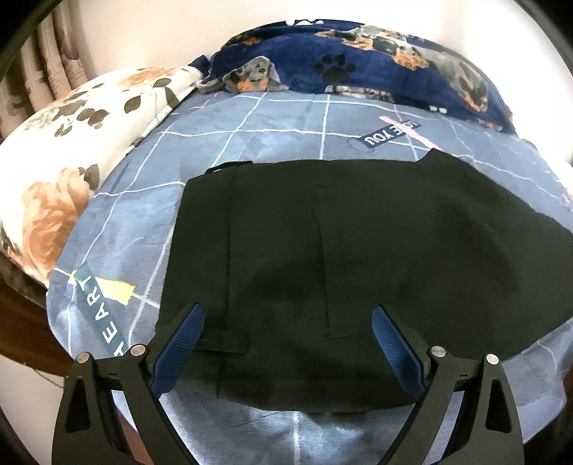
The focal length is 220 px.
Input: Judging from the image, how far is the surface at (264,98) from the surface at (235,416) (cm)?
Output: Roughly 44.4 cm.
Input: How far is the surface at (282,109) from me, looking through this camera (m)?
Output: Roughly 0.313 m.
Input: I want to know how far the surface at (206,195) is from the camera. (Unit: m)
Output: Roughly 0.165 m.
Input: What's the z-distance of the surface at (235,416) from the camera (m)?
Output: Roughly 0.099 m.
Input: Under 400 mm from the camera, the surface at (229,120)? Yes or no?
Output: Yes.
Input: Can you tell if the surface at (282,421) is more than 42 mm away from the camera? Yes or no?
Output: Yes.
